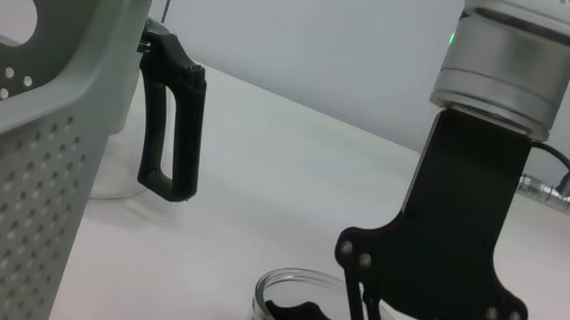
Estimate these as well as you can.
Query: How long is the black handle near (166, 64) please?
Result: 11.1 centimetres
Query: How far back from the lens is the black handle near (166, 64)?
Result: 46.2 centimetres
